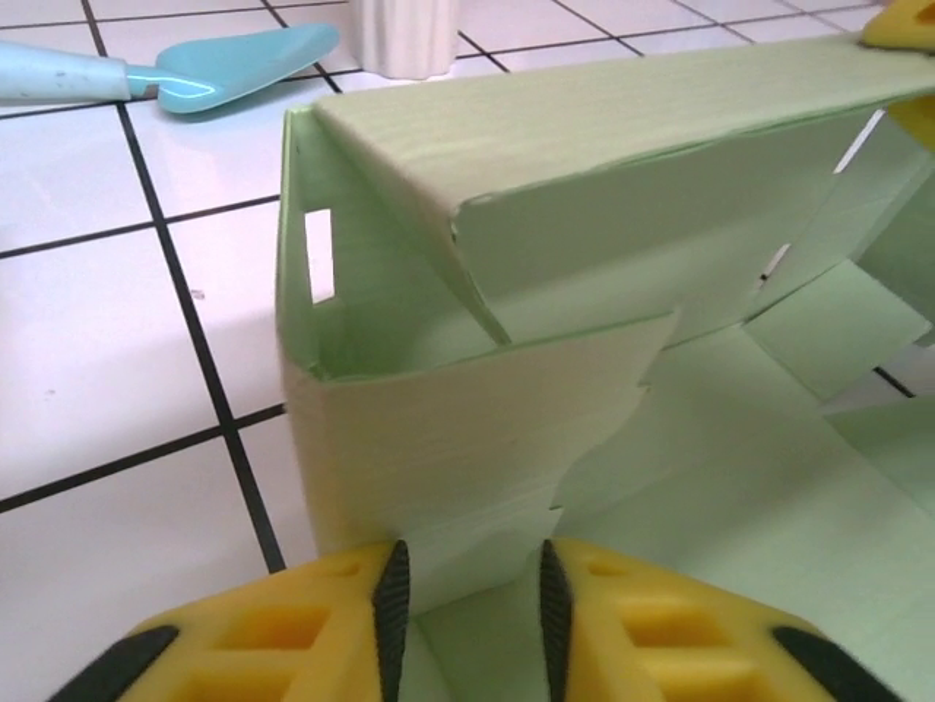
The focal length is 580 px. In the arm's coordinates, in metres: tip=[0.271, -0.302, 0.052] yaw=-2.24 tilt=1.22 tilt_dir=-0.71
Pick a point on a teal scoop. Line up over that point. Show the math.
Teal scoop: at (219, 60)
Spot straight below the gripper: (450, 645)
Error right in the picture ≈ -0.121 m
Error up in the picture ≈ 0.261 m
Picture right, in the arm's axes = (cos(yaw), sin(yaw)) = (cos(-2.24), sin(-2.24)) = (-0.620, -0.784)
Picture up, in the arm's axes = (-sin(yaw), cos(yaw)) = (0.784, -0.620)
Move = error right × picture right + error up × picture up = -0.121 × (-0.620, -0.784) + 0.261 × (0.784, -0.620) = (0.280, -0.067) m
Goal = tip + move = (0.271, -0.302) + (0.280, -0.067) = (0.551, -0.369) m
Length of the move = √(0.280² + (-0.067)²) = 0.288 m
Already lined up (within 0.02 m)? 0.288 ≥ 0.02, so no
